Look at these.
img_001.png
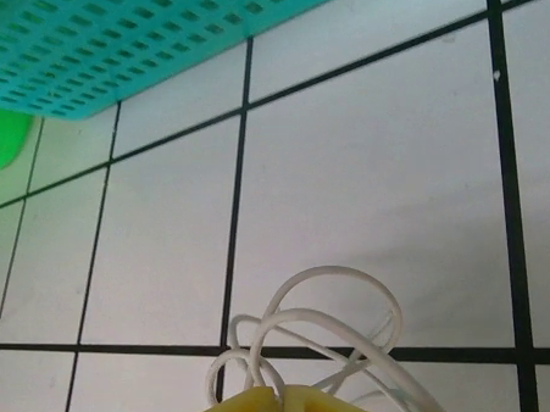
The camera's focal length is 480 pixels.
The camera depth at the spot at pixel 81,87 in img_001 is 245 mm.
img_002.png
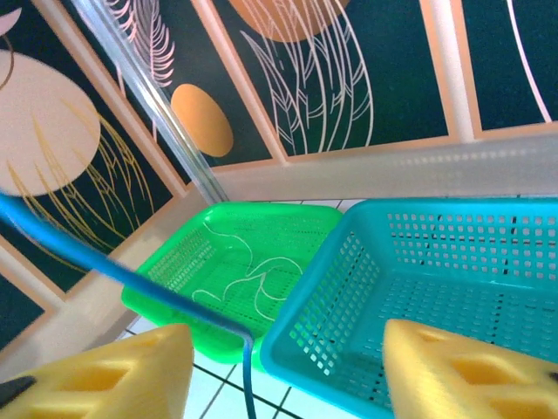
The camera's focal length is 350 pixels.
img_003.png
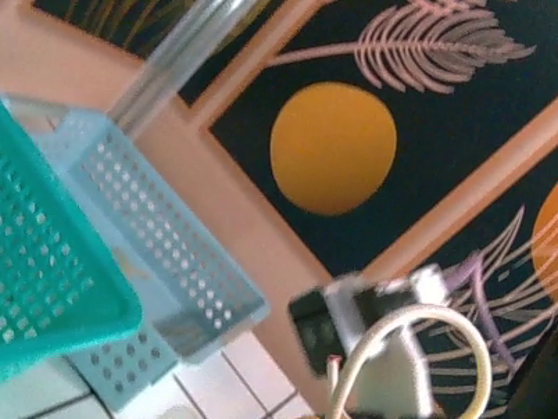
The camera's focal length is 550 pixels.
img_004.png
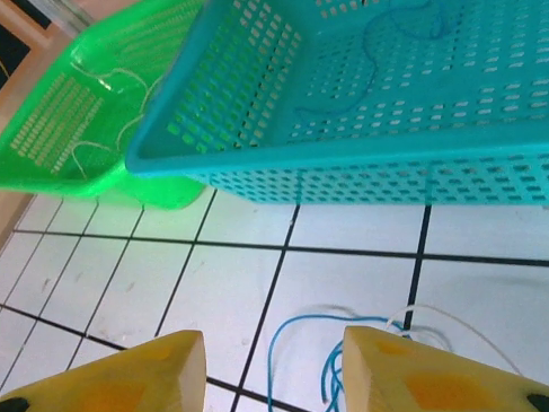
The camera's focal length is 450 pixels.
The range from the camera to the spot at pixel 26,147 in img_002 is 619 mm.
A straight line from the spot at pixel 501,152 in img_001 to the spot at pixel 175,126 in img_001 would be 153 mm long.
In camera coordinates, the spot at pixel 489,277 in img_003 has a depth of 667 mm.
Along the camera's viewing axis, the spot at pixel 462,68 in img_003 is 689 mm out.
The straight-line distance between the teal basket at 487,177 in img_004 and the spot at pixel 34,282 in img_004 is 508 mm.
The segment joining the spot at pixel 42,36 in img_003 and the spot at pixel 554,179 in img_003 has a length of 627 mm.
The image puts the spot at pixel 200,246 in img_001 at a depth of 197 mm.
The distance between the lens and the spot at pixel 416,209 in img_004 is 281 mm.
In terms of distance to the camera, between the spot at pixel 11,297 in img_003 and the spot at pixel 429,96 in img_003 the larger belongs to the spot at pixel 429,96 in img_003.
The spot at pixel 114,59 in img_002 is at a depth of 726 mm.
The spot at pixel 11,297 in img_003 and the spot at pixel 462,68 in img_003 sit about 565 mm from each other.
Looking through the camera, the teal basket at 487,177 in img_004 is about 207 mm away.
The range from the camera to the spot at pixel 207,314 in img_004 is 337 mm.
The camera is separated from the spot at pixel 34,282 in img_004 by 523 mm.
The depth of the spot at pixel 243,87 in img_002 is 643 mm.
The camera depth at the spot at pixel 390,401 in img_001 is 128 mm.
